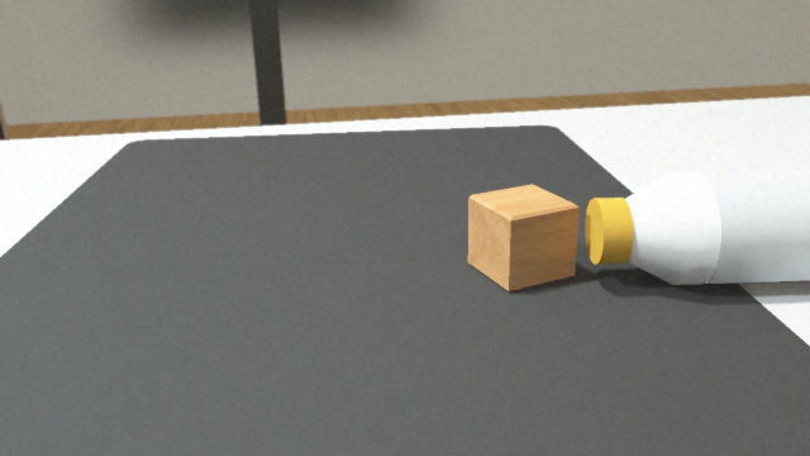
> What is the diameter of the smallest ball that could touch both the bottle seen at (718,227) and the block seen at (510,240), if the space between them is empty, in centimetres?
around 0.6 cm
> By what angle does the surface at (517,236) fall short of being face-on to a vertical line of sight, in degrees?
around 90 degrees
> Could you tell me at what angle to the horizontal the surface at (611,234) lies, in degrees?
around 75 degrees
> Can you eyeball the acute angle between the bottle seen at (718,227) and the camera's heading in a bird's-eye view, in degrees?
around 88 degrees
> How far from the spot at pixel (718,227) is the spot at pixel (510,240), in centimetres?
around 8.7 cm
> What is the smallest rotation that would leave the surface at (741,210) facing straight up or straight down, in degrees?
around 53 degrees
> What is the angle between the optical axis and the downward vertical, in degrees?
around 69 degrees
